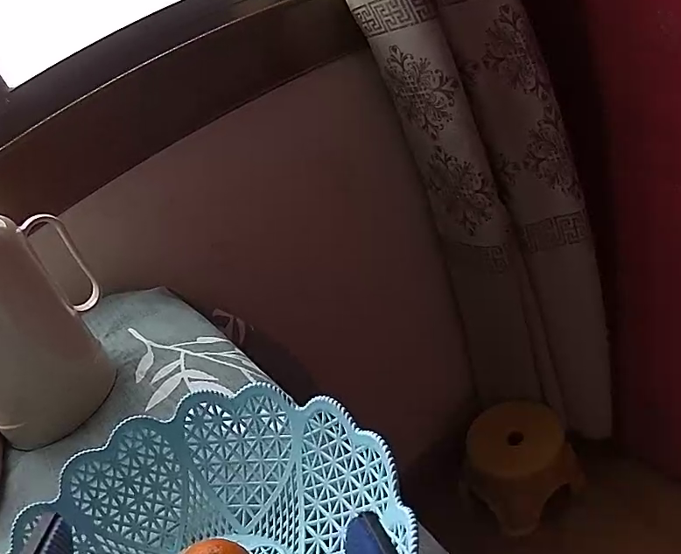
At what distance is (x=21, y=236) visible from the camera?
377 mm

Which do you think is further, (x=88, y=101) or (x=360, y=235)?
(x=360, y=235)

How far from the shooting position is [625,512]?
84.6cm

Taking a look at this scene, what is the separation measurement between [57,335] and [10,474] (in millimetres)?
123

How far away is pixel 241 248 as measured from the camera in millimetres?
751

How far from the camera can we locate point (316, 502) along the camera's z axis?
23.9 cm

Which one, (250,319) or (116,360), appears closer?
(116,360)

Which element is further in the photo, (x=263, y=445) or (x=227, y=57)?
(x=227, y=57)

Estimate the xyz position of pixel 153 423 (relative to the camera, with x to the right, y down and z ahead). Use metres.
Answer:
(-0.101, 0.079, 0.273)

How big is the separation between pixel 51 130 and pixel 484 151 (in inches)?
23.12

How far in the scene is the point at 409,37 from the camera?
0.70 meters

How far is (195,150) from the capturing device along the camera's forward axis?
68.9 centimetres

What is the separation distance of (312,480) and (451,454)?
93.3cm

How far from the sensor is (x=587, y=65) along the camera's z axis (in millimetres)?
729

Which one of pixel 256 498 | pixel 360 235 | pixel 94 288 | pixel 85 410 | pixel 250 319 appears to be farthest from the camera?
pixel 360 235

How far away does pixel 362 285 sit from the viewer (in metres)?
0.88

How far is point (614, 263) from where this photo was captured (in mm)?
830

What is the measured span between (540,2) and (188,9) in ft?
1.77

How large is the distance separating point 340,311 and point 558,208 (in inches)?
15.43

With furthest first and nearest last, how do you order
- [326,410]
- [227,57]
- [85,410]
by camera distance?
[227,57] > [85,410] > [326,410]

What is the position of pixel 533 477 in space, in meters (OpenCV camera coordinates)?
(0.357, 0.327, 0.866)

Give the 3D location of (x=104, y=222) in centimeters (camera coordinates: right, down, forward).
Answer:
(-29.3, -7.7, 63.6)

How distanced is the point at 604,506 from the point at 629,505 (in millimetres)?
54
